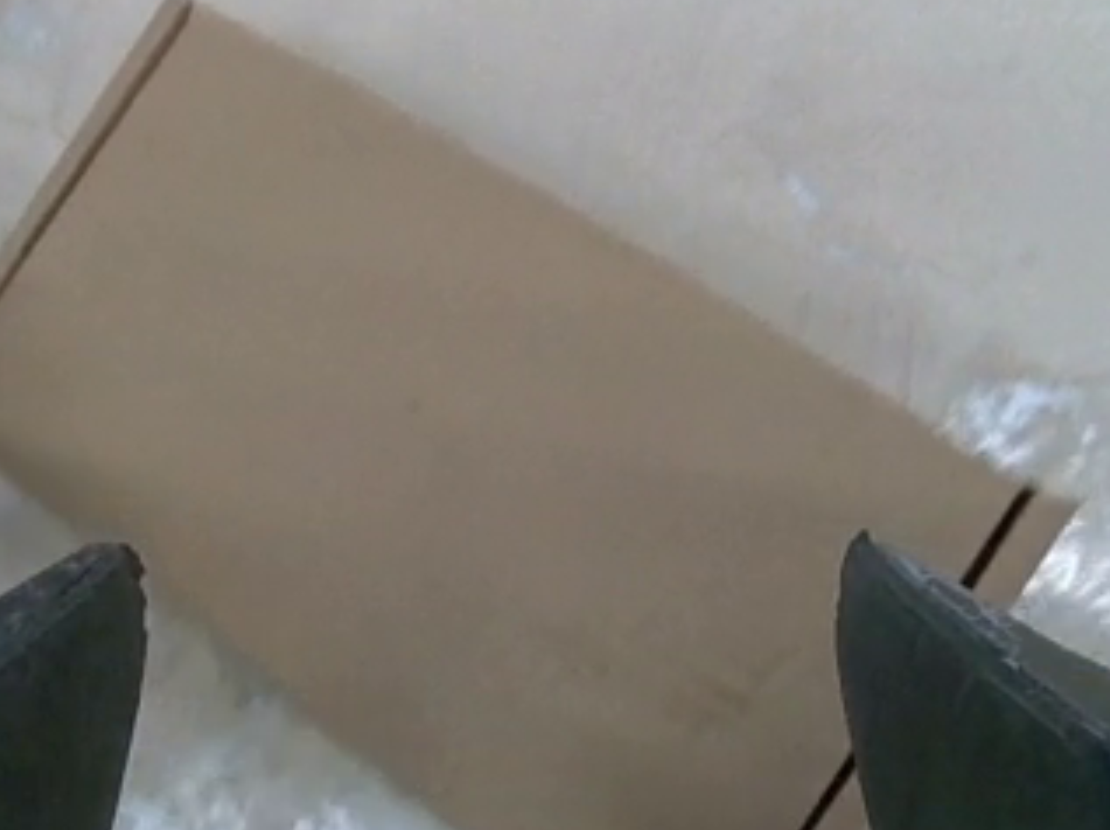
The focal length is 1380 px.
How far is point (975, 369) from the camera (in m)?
0.25
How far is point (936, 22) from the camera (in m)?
0.27
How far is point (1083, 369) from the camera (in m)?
0.24
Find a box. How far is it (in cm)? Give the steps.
Location: (512, 492)
Edge pixels: (312, 717), (628, 242)
Size in pixels = √((628 − 312)² + (717 − 242)²) = 571 px
True size ≈ 9.2 cm
Distance from the camera = focal length × true size ÷ size in pixels = 1380 × 9.2 ÷ 571 = 22.2 cm
